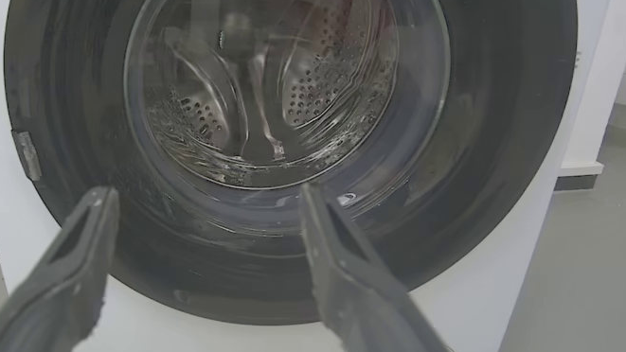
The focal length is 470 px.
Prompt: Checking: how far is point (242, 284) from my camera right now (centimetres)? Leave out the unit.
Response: 48.9

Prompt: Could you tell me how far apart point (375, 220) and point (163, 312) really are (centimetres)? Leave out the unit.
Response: 26.1

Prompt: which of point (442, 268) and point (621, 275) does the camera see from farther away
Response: point (621, 275)

